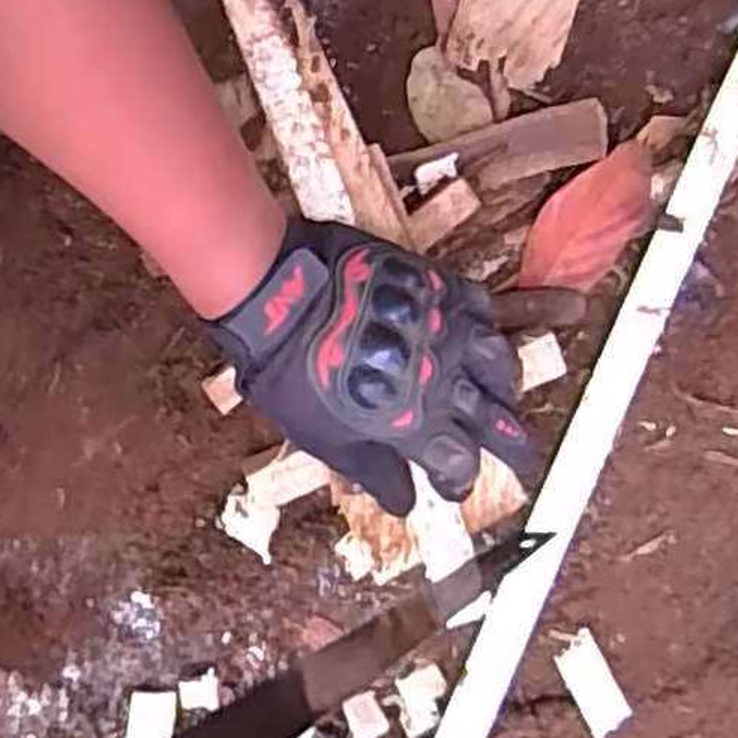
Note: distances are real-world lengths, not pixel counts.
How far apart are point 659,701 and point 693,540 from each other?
0.318 feet

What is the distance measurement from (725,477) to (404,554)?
0.212 metres

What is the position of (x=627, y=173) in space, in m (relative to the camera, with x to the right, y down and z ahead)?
(0.155, -0.119, 0.595)

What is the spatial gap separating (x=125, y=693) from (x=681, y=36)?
52.1 centimetres

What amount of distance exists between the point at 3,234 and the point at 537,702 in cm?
41.5

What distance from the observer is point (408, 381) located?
460 millimetres

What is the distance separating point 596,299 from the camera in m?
0.613

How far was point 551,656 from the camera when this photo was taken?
62.5 cm

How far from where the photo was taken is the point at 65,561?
607 millimetres

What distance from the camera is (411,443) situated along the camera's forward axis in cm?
46.7

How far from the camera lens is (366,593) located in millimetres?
609

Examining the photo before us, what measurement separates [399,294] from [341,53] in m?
0.191

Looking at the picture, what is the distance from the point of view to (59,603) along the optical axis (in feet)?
1.986

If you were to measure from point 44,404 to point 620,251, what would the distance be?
357 millimetres

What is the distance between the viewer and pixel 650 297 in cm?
59.4

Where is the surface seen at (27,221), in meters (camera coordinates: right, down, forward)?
(-0.203, -0.088, 0.582)

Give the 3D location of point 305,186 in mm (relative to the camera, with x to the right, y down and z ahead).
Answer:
(-32, -93, 498)

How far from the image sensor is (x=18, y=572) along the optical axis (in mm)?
606
